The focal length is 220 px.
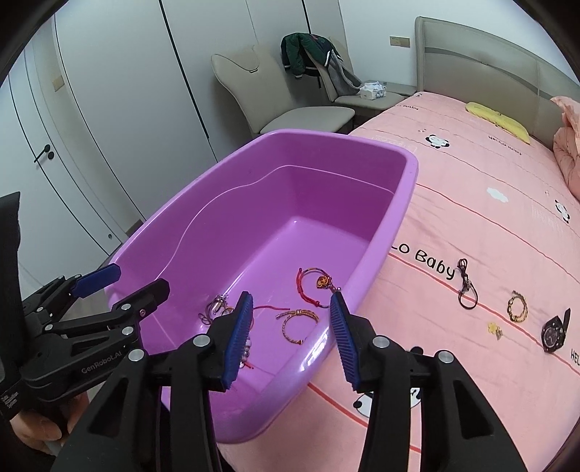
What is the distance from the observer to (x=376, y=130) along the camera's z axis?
2.242 feet

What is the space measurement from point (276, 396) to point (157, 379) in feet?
0.21

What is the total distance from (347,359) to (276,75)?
1311mm

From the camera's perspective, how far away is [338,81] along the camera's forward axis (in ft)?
3.46

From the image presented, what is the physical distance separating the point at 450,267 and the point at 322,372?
277 mm

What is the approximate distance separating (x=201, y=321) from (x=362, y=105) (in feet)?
4.17

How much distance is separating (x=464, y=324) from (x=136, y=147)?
1243 mm

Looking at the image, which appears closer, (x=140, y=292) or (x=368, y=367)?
(x=368, y=367)

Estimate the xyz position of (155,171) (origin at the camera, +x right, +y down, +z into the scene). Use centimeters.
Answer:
(-66.5, -37.1, 89.8)

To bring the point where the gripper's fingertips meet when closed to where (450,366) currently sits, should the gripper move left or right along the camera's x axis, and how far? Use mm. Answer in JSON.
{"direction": "right", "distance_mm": 60}

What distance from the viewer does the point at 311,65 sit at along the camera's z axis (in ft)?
3.35

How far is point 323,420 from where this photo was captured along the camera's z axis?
0.22 m

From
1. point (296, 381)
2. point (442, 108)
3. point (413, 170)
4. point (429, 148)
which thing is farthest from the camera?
point (442, 108)

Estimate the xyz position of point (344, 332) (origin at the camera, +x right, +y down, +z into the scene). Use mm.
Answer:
(24, 38, 94)

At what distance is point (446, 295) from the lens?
0.29 m

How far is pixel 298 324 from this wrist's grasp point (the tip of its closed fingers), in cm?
19.8

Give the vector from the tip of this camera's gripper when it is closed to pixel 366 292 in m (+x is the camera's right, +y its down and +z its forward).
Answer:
(0.047, -0.008, 0.008)

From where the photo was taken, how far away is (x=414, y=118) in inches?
29.59

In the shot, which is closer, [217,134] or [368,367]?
[368,367]

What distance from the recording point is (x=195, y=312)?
1.073 feet

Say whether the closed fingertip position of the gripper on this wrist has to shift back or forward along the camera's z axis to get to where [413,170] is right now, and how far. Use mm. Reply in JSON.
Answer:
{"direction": "forward", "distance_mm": 82}

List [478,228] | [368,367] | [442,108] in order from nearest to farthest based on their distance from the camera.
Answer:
1. [368,367]
2. [478,228]
3. [442,108]

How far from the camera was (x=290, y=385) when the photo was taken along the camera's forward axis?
105 mm

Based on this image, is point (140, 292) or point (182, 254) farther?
point (182, 254)

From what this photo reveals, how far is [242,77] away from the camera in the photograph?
0.81 meters

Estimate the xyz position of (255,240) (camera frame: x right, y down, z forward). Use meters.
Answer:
(-0.064, -0.012, 0.396)

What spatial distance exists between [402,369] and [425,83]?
1812mm
